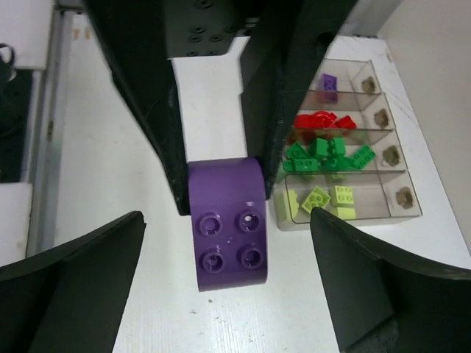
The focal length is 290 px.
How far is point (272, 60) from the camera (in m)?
0.101
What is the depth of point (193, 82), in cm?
54.2
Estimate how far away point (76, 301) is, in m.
0.088
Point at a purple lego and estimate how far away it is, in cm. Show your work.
Position in the image: (226, 187)
Endpoints: (224, 159), (233, 286)
Apparent size = √((233 − 224)² + (286 − 159)²) = 127 px
True size ≈ 5.6 cm
Distance from the camera = focal length × true size / apparent size = 290 × 5.6 / 127 = 12.8 cm
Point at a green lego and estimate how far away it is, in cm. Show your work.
Position in the image: (342, 194)
Endpoints: (332, 195), (352, 195)
Apparent size = 352 − 332 = 20 px
True size ≈ 3.6 cm
Distance from the camera = focal length × true size / apparent size = 290 × 3.6 / 20 = 52.2 cm
